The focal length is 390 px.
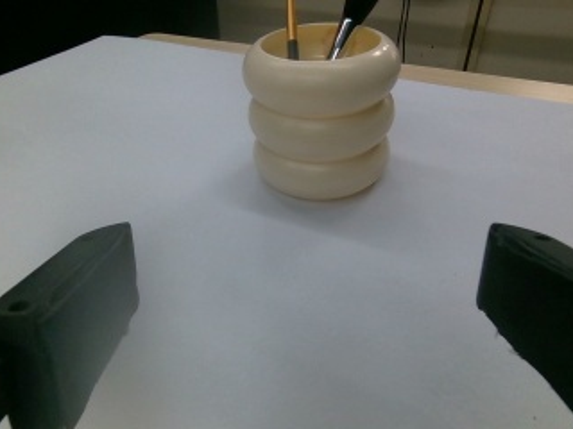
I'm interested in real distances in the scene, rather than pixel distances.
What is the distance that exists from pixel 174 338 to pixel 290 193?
127mm

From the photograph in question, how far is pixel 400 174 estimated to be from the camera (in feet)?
0.99

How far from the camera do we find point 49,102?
0.45 metres

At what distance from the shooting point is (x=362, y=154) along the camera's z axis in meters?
0.26

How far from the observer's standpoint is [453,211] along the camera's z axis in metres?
0.27

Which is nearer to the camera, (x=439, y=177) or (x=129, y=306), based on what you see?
(x=129, y=306)

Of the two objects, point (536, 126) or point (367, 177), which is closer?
point (367, 177)

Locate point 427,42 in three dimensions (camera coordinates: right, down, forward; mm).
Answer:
(508, -626, 1417)

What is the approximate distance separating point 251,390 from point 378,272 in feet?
0.32

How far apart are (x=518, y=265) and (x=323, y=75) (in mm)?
167

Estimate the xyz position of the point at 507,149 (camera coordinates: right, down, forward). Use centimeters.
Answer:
(18.0, -5.3, 32.1)

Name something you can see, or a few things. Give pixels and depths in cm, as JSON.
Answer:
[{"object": "holder", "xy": [321, 108], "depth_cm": 22.8}]

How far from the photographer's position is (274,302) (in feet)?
0.71

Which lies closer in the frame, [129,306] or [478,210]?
[129,306]

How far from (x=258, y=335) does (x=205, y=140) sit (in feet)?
0.71

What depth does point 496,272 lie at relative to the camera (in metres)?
0.09

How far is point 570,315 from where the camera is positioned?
0.07 m

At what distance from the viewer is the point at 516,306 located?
0.08m
